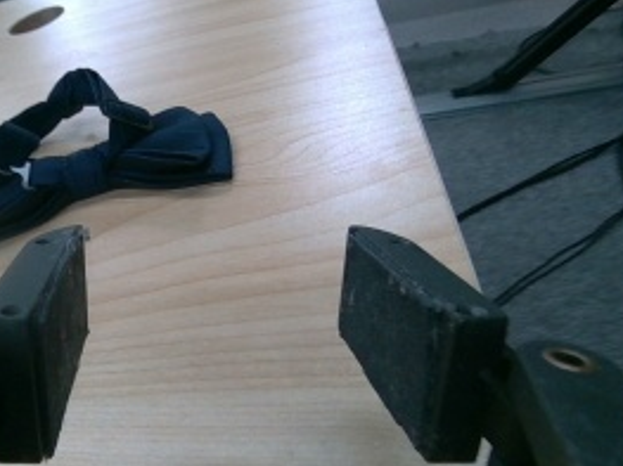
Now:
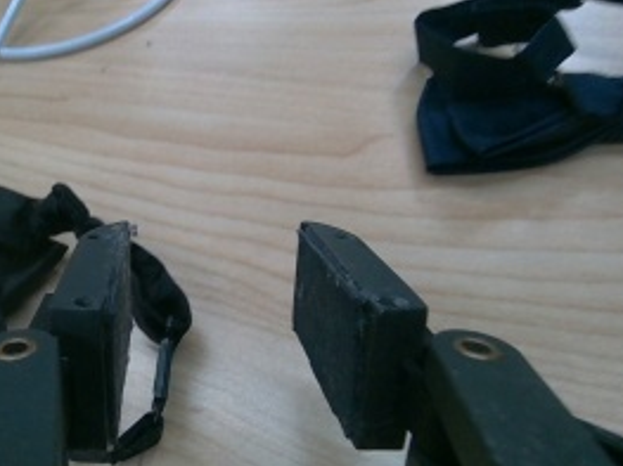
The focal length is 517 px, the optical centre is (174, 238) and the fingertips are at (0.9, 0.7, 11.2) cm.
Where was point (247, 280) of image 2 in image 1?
out of view
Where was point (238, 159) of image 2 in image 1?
out of view
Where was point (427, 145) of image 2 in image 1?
out of view
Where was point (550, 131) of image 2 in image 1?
[16, 203]
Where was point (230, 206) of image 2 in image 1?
out of view
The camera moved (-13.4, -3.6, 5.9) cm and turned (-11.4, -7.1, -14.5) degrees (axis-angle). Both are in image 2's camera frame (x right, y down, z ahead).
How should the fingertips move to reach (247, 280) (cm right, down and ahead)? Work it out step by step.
Match in image 1: out of view, so can't triangulate
Depth: about 15.3 cm
Right of the camera = (x - centre x) * depth / focal length = (247 - 174) * 15.3 / 517 = 2.2 cm
Down from the camera = (y - centre y) * depth / focal length = (280 - 238) * 15.3 / 517 = 1.2 cm
Offset = (right, down, depth) - fingertips = (2.2, 1.2, 15.3) - (0.9, 0.7, 11.2) = (1.3, 0.5, 4.1) cm
Between the fingers? no
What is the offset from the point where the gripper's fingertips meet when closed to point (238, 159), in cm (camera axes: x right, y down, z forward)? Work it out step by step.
Match in image 1: out of view, so can't triangulate
Depth: about 18.5 cm
Right of the camera = (x - centre x) * depth / focal length = (238 - 174) * 18.5 / 517 = 2.3 cm
Down from the camera = (y - centre y) * depth / focal length = (159 - 238) * 18.5 / 517 = -2.8 cm
Offset = (right, down, depth) - fingertips = (2.3, -2.8, 18.5) - (0.9, 0.7, 11.2) = (1.4, -3.5, 7.3) cm
Between the fingers? no
